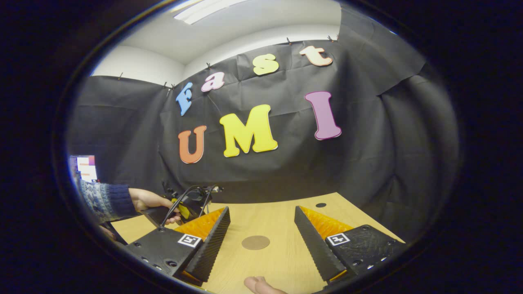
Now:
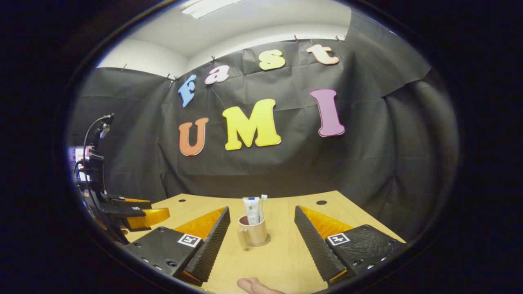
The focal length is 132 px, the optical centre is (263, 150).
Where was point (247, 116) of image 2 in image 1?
[244, 123]
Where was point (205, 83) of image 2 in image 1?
[201, 90]
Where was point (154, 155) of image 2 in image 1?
[155, 163]
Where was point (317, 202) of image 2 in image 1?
[316, 205]
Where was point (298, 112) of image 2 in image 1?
[294, 116]
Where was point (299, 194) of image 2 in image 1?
[298, 198]
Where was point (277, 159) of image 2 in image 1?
[275, 164]
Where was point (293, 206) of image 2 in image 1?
[293, 207]
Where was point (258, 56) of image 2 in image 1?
[252, 62]
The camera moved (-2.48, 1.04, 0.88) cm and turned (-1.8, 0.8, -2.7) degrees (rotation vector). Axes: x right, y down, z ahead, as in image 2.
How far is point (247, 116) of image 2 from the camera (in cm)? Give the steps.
In image 1: (244, 123)
Lens distortion: too large to triangulate
Depth ≈ 80.8 cm
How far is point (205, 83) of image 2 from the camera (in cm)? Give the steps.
In image 1: (201, 90)
Lens distortion: too large to triangulate
Depth ≈ 96.4 cm
